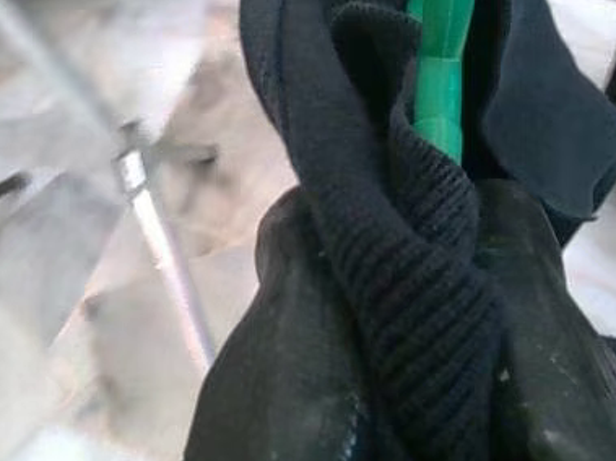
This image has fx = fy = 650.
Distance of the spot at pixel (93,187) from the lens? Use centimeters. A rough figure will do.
101 centimeters
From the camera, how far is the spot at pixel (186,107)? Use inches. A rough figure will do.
42 inches
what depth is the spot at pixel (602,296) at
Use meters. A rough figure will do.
0.80 meters
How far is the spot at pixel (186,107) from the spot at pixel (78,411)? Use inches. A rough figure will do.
19 inches
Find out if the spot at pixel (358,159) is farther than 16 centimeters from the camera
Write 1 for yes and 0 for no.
0
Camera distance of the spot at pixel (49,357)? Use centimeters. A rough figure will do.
87 centimeters
